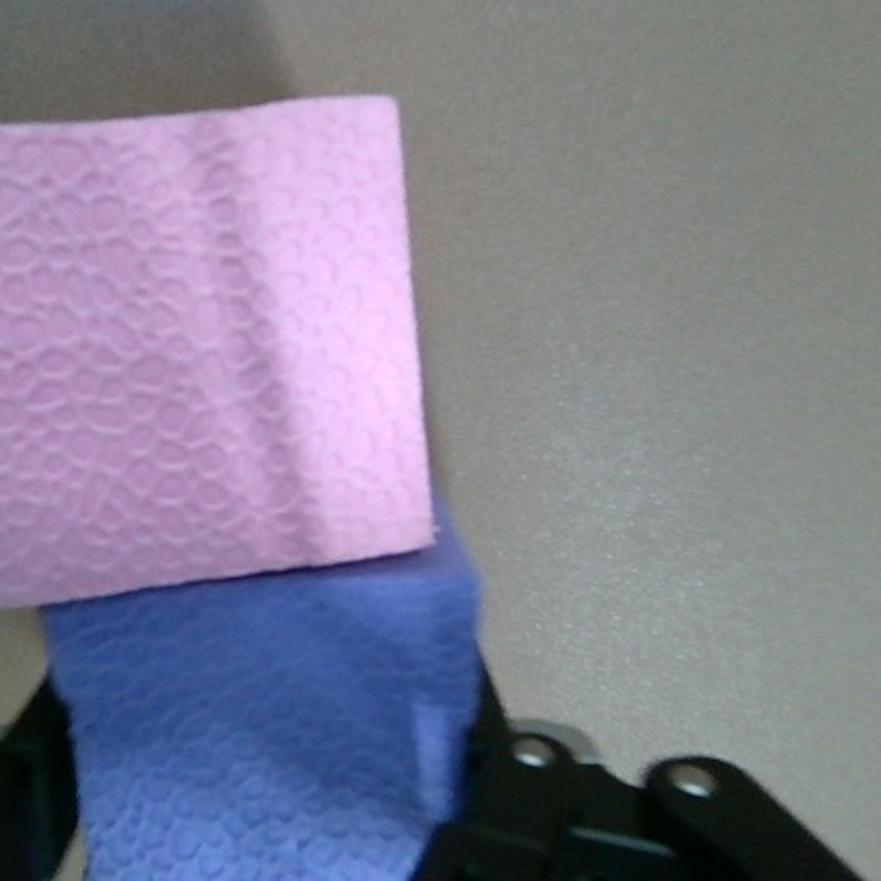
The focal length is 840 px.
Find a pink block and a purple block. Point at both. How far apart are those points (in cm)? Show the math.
Pink block: pixel (172, 350), depth: about 10.4 cm
Purple block: pixel (261, 708), depth: about 11.4 cm
Offset across the image: about 4.9 cm
Depth offset = 11.4 - 10.4 = 1.0 cm
Straight-line distance = sqrt(offset across the image^2 + depth offset^2) = sqrt(4.9^2 + 1.0^2) = 5.0 cm
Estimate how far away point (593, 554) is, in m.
0.18
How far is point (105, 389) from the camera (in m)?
0.10
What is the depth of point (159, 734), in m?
0.11
